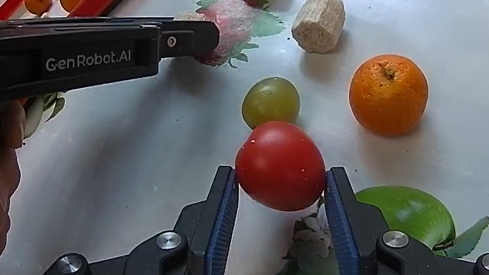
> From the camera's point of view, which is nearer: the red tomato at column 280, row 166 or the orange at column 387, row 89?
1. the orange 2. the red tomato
2.
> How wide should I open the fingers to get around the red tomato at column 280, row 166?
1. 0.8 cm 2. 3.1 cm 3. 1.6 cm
2.
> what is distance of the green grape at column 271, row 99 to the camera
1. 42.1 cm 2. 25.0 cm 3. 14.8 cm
3.
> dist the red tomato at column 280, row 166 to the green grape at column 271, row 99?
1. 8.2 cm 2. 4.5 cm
2.
